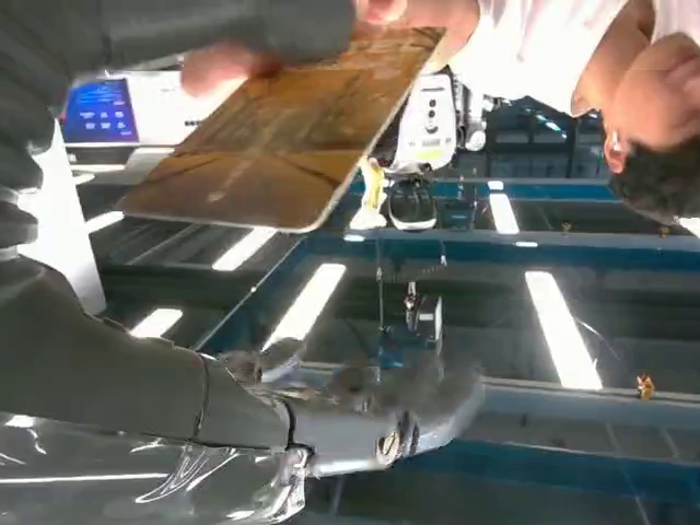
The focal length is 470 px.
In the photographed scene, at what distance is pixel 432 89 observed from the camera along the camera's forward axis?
189.9cm

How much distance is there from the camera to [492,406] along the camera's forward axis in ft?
7.316

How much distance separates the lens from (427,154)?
76.12 inches

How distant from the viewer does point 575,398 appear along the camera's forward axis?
2.055m

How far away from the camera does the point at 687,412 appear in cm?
190.1

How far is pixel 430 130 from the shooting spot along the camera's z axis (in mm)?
1923

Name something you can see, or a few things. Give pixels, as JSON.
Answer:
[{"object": "tan card", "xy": [278, 120]}]
